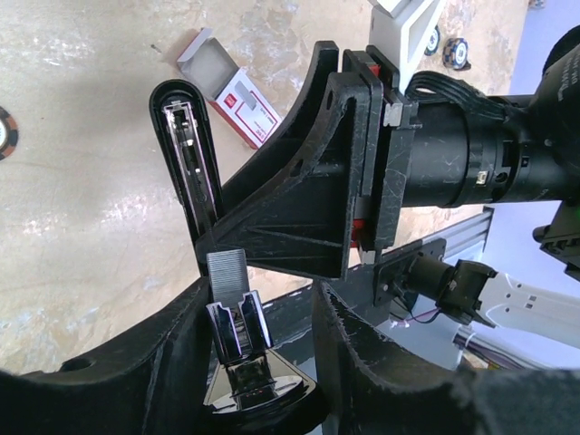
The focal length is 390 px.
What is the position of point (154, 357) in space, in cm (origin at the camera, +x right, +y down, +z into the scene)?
(-2.6, 2.7, 7.5)

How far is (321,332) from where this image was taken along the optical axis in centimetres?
10.7

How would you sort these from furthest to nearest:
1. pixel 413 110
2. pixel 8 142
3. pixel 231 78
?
pixel 231 78, pixel 8 142, pixel 413 110

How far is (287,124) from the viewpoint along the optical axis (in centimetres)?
21.4

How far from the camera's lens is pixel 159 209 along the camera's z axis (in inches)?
13.06

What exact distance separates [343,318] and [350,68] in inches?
4.88

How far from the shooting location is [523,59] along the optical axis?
28.75 inches

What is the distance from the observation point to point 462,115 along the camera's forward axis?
183 millimetres

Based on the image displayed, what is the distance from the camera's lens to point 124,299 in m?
0.33

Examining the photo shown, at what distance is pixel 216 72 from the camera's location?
323 millimetres

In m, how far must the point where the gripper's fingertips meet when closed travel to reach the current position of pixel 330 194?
0.06

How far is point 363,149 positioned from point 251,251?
0.07 metres

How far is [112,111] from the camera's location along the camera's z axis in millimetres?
285

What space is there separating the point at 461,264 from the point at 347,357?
56.9cm

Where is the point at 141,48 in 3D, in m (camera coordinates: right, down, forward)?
(-0.110, -0.125, 0.286)

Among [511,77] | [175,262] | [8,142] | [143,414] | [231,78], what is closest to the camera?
[143,414]

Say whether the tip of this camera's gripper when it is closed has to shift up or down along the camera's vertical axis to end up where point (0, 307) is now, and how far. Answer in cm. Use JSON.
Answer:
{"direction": "down", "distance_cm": 3.9}

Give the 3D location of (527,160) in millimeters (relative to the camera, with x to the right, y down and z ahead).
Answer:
(110, -26, 180)

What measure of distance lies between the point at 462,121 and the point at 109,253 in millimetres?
273

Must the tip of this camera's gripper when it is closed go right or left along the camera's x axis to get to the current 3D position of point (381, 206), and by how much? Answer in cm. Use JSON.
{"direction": "right", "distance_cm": 5.2}

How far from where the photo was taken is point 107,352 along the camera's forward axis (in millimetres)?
78

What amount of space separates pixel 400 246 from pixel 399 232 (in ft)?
0.09

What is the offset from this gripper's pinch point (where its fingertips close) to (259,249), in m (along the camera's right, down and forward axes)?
(-0.005, -0.009, 0.047)

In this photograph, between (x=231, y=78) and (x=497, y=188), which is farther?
(x=231, y=78)

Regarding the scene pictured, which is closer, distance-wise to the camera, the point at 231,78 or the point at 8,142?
the point at 8,142

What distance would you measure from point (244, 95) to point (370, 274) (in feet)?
1.13

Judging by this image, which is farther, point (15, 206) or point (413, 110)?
point (15, 206)
